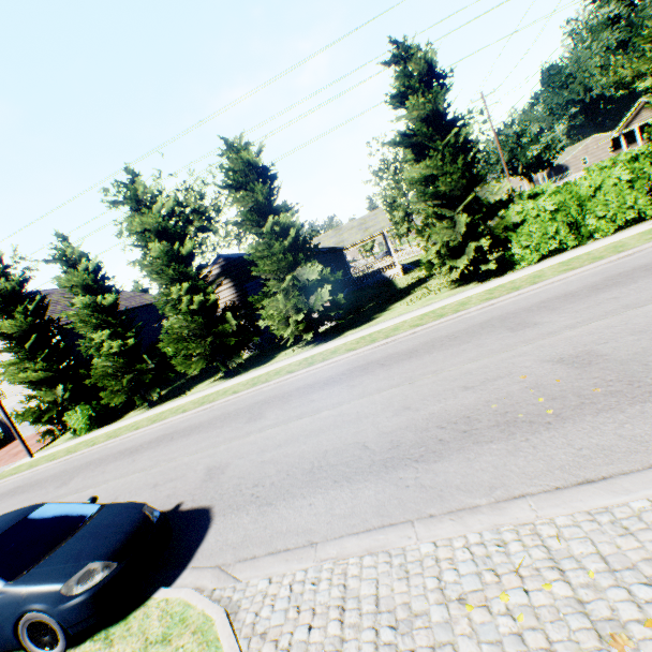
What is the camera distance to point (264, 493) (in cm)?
629

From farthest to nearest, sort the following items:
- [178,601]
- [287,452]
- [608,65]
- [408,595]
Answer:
[608,65]
[287,452]
[178,601]
[408,595]

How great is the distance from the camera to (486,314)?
11.1 meters

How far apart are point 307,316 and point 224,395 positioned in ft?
19.2

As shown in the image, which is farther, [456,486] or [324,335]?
[324,335]

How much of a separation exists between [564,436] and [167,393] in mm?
22479

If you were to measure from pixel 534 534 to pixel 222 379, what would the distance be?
17.9m

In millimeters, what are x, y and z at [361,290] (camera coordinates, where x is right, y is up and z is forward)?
(3116, 3107, 29982)

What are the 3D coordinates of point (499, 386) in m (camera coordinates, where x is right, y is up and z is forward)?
(3.29, -1.16, 6.55)

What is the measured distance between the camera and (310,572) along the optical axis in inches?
164

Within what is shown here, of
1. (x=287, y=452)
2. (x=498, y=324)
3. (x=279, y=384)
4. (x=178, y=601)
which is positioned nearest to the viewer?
(x=178, y=601)

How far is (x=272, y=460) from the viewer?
7415mm

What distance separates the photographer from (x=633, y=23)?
2363 inches

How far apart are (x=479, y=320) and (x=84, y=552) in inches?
425

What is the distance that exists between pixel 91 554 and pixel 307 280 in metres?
14.0

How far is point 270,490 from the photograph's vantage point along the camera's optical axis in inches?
248

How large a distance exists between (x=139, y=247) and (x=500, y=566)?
19505 mm

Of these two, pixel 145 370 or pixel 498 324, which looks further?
pixel 145 370

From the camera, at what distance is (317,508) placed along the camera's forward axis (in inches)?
207

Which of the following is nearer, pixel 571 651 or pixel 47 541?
pixel 571 651

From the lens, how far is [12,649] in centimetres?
456

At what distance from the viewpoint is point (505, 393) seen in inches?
246

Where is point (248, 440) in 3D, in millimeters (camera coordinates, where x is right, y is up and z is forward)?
(-2086, -3065, 9127)
